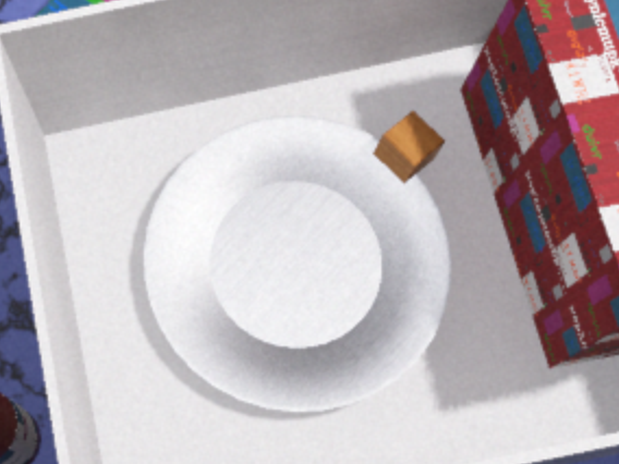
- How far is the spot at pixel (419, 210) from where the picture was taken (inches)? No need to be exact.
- It's roughly 31 in from the lens.
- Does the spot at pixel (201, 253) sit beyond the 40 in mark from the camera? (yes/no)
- No
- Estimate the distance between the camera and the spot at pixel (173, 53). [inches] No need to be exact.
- About 28 in.
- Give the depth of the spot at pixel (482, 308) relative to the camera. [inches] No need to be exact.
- I'd estimate 31 in.
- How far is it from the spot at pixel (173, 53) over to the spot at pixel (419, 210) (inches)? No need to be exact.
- Somewhere around 8 in.
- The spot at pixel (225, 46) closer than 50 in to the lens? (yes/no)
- Yes
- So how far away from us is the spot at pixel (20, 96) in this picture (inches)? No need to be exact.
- About 27 in from the camera.
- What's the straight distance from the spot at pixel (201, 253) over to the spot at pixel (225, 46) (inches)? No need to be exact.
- Close to 6 in.
